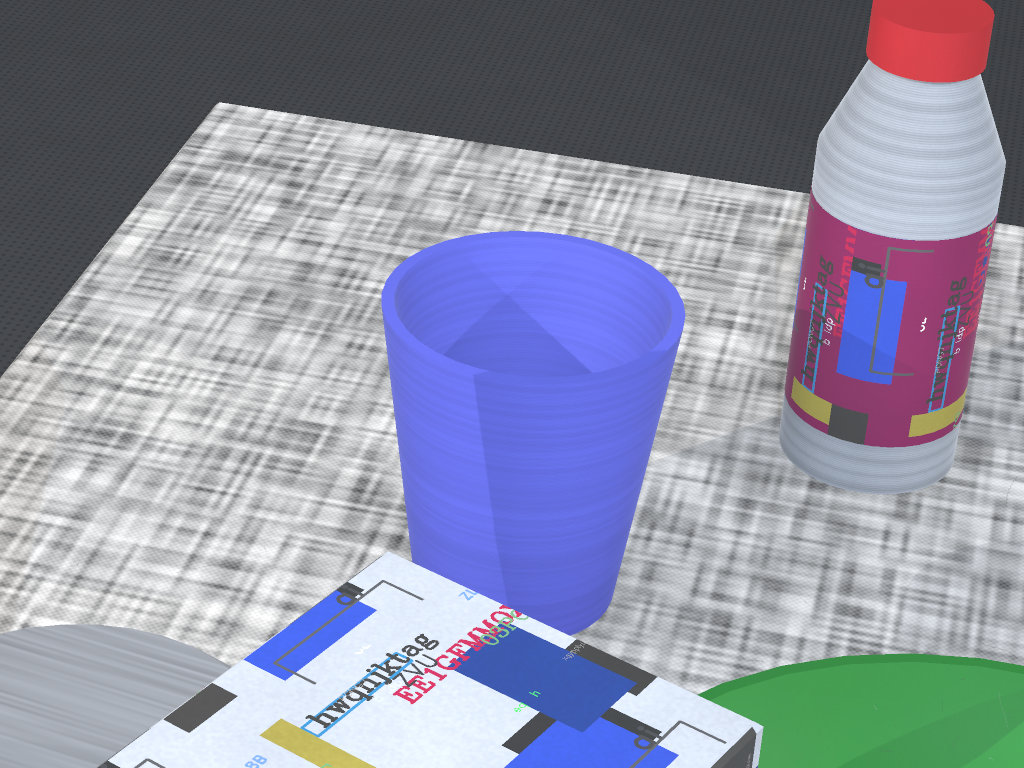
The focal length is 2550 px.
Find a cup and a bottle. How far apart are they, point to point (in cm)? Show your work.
Cup: pixel (526, 446), depth: about 57.5 cm
Bottle: pixel (896, 255), depth: about 64.0 cm
Difference in the image plane: about 10.4 cm
Depth difference = 64.0 - 57.5 = 6.5 cm
Straight-line distance = sqrt(difference in the image plane^2 + depth difference^2) = sqrt(10.4^2 + 6.5^2) = 12.3 cm
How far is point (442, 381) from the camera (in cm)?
57.1
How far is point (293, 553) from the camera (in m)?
0.640
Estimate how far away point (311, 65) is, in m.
2.618
